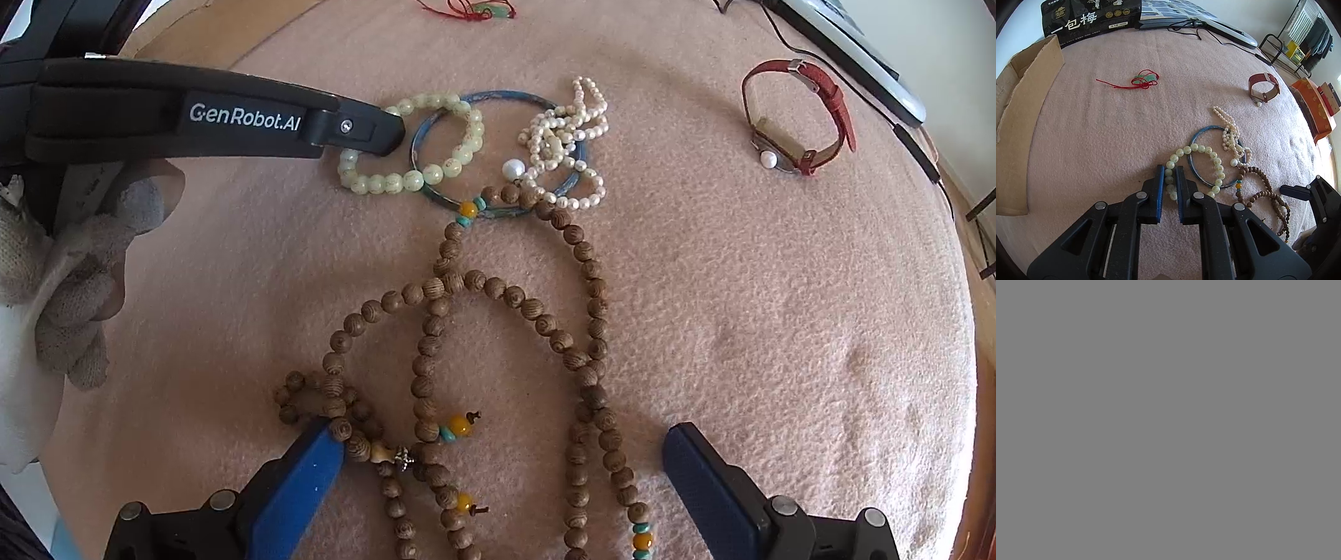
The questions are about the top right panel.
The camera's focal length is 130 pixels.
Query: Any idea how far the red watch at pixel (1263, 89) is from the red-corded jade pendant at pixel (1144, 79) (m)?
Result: 0.235m
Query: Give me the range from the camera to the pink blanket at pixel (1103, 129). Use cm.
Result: 12.3cm
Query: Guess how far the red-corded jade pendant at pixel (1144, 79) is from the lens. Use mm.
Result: 158mm
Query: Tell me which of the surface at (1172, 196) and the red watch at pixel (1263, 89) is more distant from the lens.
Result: the red watch at pixel (1263, 89)
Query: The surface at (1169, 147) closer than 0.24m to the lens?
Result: yes
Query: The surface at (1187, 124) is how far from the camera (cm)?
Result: 14.2cm
